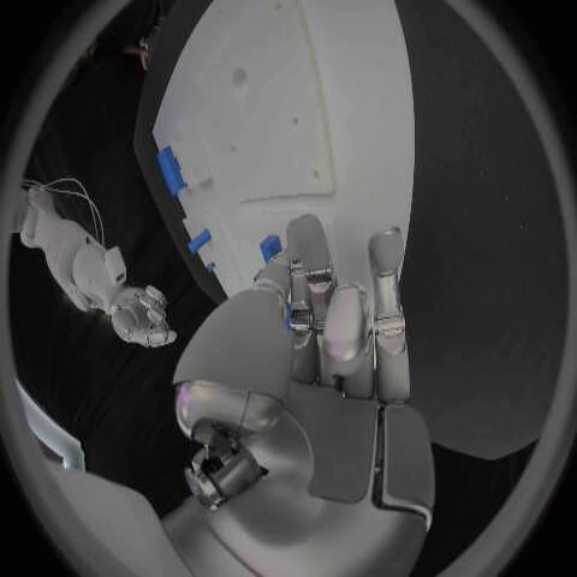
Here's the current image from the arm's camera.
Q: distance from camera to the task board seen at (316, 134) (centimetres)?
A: About 8.1 cm.
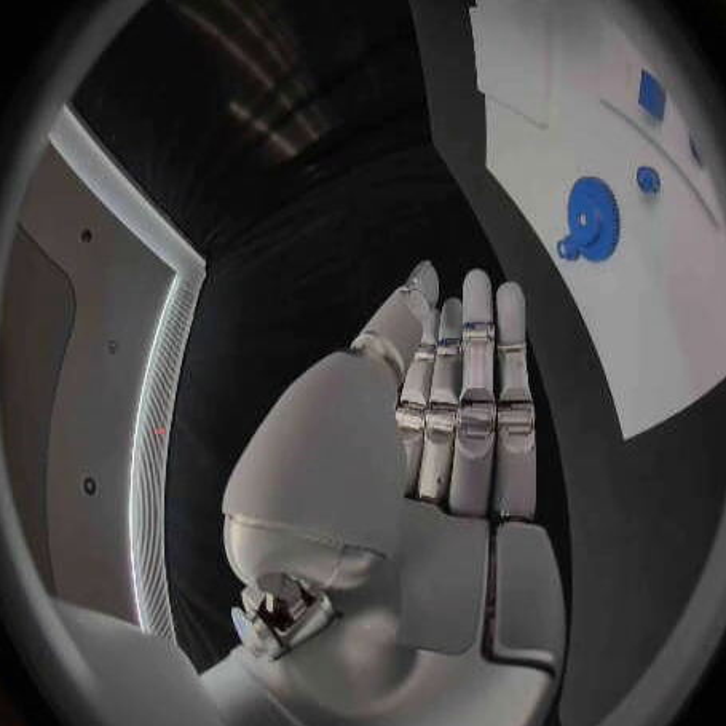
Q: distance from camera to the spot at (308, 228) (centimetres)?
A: About 111.9 cm.
